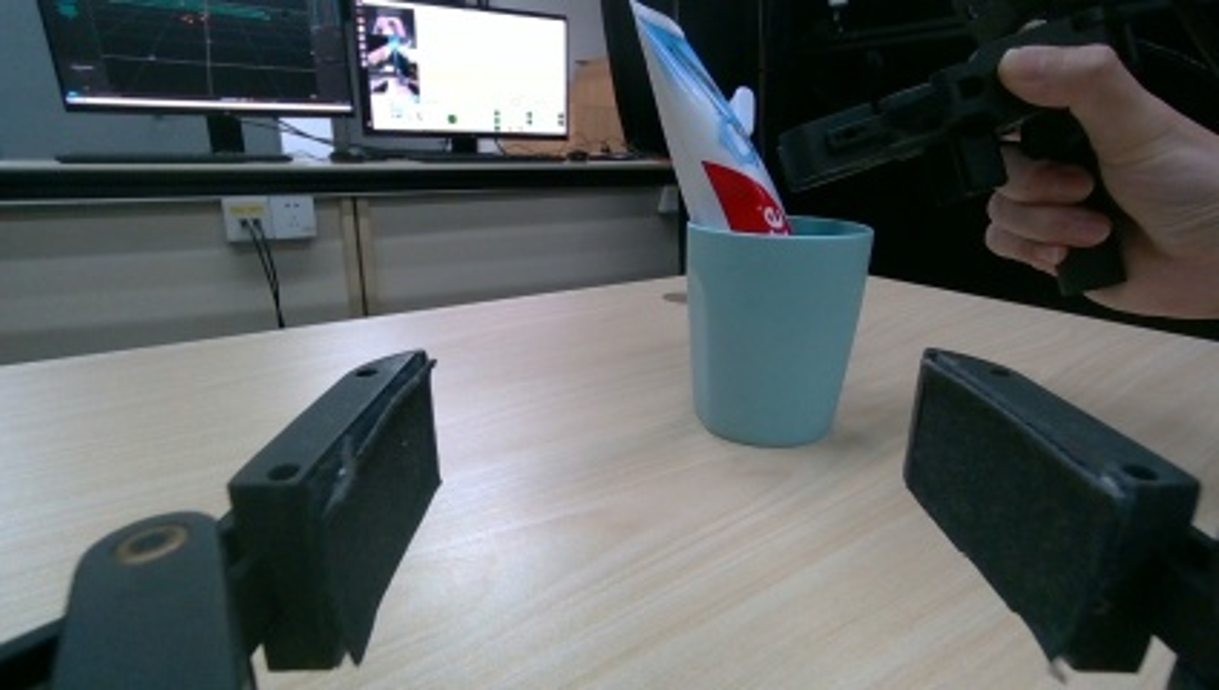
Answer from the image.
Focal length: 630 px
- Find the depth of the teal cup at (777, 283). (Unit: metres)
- 0.266 m
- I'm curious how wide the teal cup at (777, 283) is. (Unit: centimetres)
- 7.5 cm
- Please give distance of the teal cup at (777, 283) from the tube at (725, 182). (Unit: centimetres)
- 5.8 cm
